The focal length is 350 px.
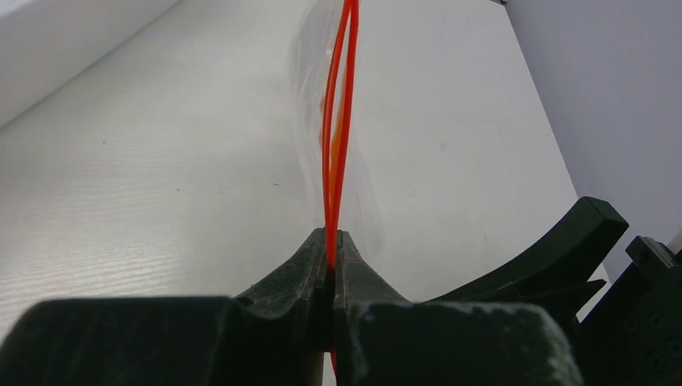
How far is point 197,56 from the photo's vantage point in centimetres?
35.8

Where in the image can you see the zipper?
(338, 121)

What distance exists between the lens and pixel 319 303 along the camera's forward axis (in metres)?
0.090

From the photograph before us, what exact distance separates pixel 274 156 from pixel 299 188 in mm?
43

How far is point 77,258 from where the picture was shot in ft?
0.850

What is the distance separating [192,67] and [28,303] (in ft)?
0.796

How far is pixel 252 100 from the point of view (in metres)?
0.375

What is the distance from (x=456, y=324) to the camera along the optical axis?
0.032m

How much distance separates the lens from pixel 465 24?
650 mm

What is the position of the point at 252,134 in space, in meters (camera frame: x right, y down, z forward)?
(-0.097, -0.065, 0.363)

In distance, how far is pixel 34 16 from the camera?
7.20 inches

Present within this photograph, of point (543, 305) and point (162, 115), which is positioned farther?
point (162, 115)

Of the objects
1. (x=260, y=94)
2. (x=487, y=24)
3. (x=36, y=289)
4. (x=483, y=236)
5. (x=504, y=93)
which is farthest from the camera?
(x=487, y=24)

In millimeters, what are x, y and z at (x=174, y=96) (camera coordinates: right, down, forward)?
(-165, -97, 334)

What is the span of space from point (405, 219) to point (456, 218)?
90 millimetres

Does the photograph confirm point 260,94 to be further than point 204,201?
Yes

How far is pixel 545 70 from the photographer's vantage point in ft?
2.387

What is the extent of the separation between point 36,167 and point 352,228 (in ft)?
0.918
